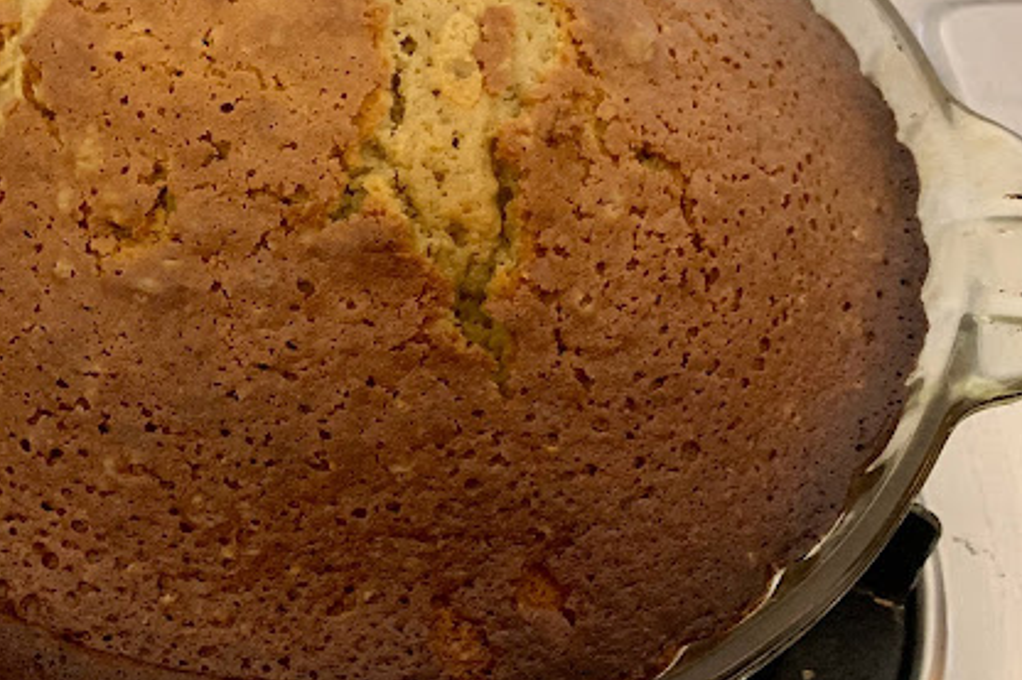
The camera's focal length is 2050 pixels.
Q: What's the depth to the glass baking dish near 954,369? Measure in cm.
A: 39.0 centimetres
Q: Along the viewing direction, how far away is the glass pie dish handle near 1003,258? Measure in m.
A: 0.402 metres
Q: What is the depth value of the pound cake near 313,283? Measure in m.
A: 0.358 metres
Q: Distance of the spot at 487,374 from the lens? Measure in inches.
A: 14.3 inches
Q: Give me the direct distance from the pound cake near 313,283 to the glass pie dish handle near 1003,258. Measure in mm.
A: 142 millimetres
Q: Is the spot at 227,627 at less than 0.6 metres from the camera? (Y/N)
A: Y
